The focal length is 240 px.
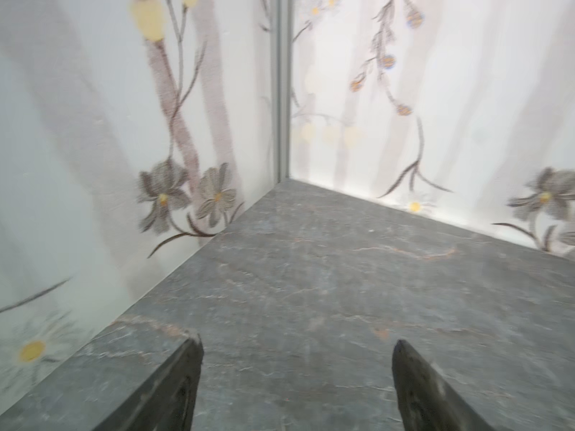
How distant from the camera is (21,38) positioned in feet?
0.658

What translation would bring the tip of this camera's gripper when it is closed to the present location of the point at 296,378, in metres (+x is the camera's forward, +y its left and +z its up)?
(0.147, -0.007, -0.102)

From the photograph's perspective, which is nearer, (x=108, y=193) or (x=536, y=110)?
(x=108, y=193)

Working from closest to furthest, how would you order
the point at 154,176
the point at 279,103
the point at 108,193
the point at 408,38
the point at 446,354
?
the point at 446,354, the point at 108,193, the point at 154,176, the point at 408,38, the point at 279,103

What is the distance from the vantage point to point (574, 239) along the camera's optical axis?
0.395 meters

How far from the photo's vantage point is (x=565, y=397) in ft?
0.748

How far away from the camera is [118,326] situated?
0.930ft

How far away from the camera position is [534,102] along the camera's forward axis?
0.352 metres

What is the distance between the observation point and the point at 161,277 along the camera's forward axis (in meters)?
0.386

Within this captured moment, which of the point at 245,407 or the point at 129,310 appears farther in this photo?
the point at 129,310

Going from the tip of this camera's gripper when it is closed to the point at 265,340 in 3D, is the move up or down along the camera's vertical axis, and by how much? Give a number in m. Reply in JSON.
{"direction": "down", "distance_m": 0.081}

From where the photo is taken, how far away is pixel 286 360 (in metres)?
0.255

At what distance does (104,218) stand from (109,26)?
0.627ft

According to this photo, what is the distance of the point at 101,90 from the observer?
10.07 inches

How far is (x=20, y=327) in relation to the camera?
0.819 ft

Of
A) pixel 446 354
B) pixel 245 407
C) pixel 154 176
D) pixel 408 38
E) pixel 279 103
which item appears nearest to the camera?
pixel 245 407

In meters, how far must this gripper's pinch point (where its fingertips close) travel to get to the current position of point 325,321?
0.213

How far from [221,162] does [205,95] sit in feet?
0.347

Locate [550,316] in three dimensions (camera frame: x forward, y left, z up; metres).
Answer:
(0.297, -0.336, -0.121)

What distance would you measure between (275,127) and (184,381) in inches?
20.25

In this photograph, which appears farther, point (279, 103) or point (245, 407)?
point (279, 103)

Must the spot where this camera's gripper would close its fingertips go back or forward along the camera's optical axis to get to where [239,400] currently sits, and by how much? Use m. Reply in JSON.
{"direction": "forward", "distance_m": 0.133}

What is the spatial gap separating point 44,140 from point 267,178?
1.286 ft

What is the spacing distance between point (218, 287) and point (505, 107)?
0.507 meters

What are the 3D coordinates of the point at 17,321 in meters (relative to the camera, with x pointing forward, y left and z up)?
(0.247, 0.264, -0.098)

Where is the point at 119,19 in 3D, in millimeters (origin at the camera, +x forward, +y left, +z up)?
(251, 172, 189)

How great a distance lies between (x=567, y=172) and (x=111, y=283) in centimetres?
69.1
